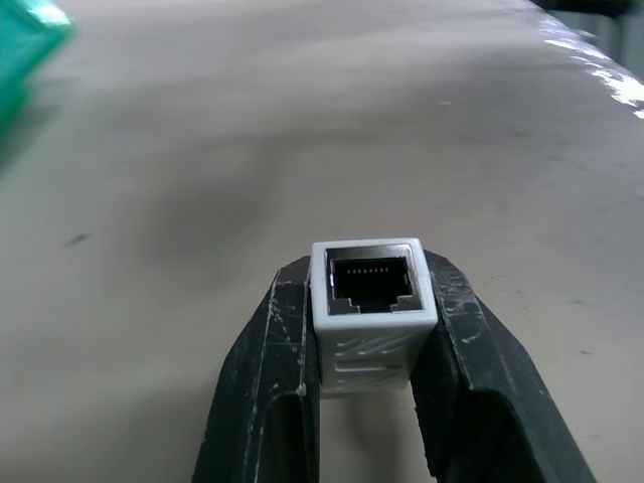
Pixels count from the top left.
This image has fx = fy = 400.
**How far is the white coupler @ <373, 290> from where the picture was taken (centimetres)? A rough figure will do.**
8cm

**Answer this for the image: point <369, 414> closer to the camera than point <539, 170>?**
yep

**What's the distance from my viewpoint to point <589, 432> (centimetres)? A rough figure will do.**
8cm

